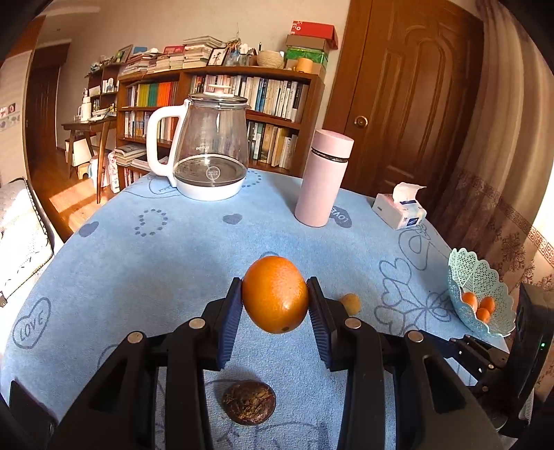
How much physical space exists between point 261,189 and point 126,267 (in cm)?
30.8

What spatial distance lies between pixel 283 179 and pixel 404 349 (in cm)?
47.8

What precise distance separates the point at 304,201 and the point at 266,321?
284 millimetres

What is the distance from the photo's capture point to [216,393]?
13.5cm

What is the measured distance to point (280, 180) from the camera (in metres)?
0.500

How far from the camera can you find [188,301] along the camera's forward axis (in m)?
0.204

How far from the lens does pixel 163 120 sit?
1238 millimetres

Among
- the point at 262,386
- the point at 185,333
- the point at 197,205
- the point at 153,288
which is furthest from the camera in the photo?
the point at 197,205

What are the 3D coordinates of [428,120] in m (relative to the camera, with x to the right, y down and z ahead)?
(0.858, -0.603, 0.850)

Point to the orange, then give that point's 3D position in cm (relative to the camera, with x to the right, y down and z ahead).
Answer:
[275,294], at (0.0, 3.3, 10.1)

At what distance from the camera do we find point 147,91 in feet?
3.896

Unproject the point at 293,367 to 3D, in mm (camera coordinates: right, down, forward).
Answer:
(18, 132, 170)

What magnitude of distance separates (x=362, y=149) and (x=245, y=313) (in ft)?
3.767

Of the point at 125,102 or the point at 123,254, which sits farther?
the point at 125,102

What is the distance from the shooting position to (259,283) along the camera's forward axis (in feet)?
0.346

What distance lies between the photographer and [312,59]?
0.809 metres

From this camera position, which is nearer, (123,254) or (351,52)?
(123,254)

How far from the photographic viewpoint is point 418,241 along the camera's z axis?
0.406 metres
